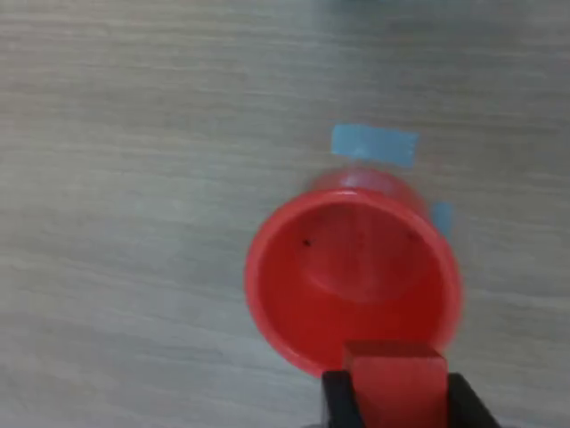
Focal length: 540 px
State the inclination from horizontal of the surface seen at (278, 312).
88 deg

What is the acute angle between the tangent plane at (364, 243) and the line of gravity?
83 deg

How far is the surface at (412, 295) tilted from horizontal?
82 deg

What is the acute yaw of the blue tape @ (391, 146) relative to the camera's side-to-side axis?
8 deg

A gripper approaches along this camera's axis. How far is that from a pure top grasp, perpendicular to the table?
22 deg

